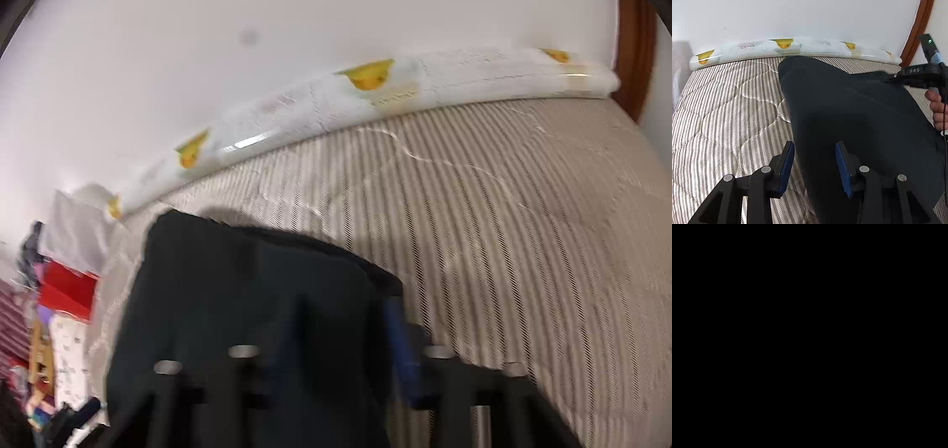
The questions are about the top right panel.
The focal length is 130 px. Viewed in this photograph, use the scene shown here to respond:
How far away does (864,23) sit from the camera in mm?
369

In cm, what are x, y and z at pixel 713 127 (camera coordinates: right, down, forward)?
(-15.6, 2.5, 16.8)

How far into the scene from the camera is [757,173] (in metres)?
0.072

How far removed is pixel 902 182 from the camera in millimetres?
59

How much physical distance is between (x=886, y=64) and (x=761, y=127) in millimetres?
543

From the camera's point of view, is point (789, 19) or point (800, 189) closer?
point (800, 189)

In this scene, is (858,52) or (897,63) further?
(897,63)

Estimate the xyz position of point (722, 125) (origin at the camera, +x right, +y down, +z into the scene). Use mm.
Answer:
(-140, 23, 173)

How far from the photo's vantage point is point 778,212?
4.44 inches

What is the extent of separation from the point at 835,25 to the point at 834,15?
37 millimetres

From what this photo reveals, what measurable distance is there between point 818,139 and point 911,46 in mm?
744

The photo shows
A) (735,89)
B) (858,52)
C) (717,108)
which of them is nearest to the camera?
(717,108)

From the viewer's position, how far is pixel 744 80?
0.251 metres

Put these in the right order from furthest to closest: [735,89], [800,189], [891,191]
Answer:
[735,89] → [800,189] → [891,191]

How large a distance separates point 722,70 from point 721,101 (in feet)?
0.382

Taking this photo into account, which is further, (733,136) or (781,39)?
(781,39)

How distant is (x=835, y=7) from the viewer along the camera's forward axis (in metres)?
0.311

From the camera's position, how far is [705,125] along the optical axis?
0.166 metres

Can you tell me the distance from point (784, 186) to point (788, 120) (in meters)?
0.134

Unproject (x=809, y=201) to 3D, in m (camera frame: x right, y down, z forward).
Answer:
(-0.002, 0.106, 0.128)

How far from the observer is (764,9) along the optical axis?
0.260 m

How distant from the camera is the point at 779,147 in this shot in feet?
0.555

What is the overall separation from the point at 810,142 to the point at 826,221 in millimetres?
86
